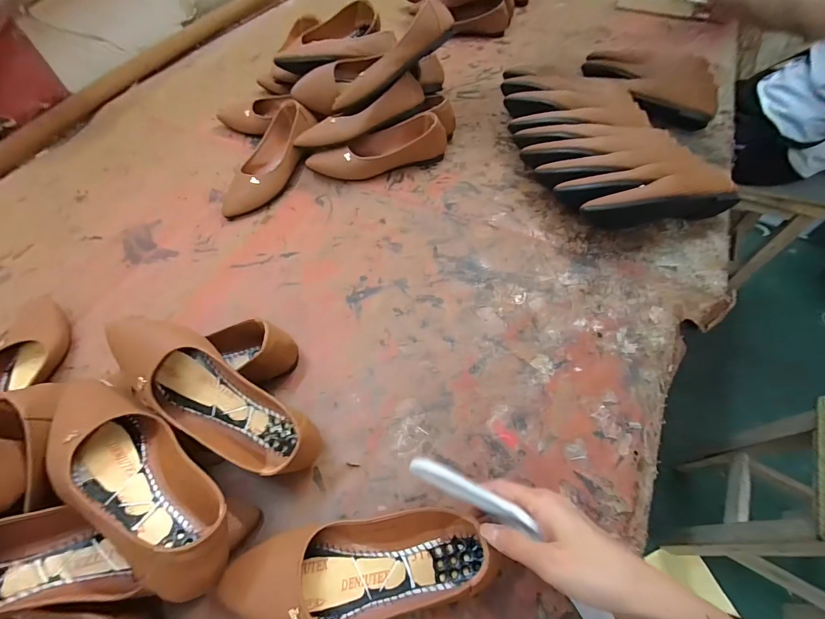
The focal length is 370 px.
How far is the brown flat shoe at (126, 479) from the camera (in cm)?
33.4
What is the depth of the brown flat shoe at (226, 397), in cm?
37.8
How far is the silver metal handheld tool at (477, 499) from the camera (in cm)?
30.2
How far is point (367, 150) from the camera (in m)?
0.600
